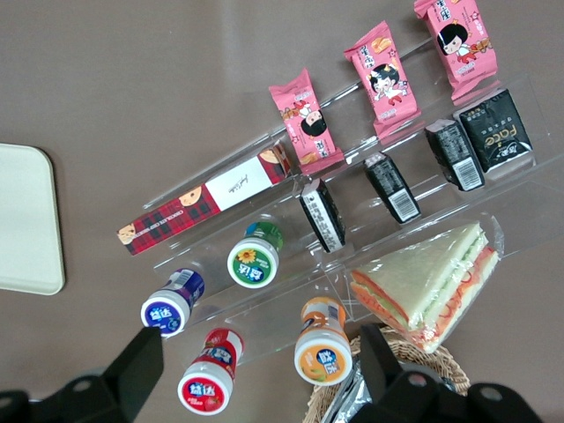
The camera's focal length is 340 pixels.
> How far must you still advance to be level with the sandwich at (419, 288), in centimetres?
13.3 centimetres
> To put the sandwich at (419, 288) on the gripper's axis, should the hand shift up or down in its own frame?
Down
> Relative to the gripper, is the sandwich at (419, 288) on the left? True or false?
False
